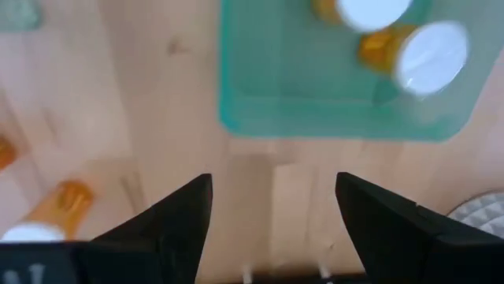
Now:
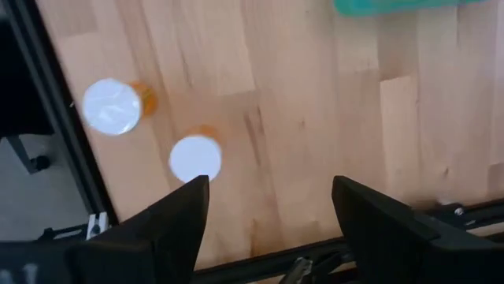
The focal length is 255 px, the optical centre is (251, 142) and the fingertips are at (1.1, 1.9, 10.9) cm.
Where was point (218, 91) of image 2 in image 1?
[89, 152]
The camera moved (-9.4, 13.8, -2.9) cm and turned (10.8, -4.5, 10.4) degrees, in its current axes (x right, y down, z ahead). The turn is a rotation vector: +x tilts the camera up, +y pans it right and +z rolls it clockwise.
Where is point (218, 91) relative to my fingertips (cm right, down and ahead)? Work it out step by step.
In image 1: (89, 152)
Lens distortion: small
With the camera's turn undone = (89, 152) rotated by (-10.8, 4.5, -10.4) degrees = (119, 227)
Shift in y = 227 − 91 = 136 px
Pixels from centre = 227 − 142 = 85 px
Depth = (focal length × move down − pixels from centre × move ahead) ÷ shift = (255 × 13.8 − 85 × (-2.9)) ÷ 136 = (3519 − (-246.5)) ÷ 136 = 3765.5 ÷ 136 = 27.7 cm
Right of the camera = (x − centre x) × depth ÷ focal length = (218 − 251) × 27.7 ÷ 255 = -3.6 cm
Down from the camera = (y − centre y) × depth ÷ focal length = (91 − 142) × 27.7 ÷ 255 = -5.5 cm
From the fingertips = (right, down, depth) − fingertips = (-3.6, -5.5, 27.7) − (1.1, 1.9, 10.9) = (-4.7, -7.4, 16.8) cm
Between the fingers? no
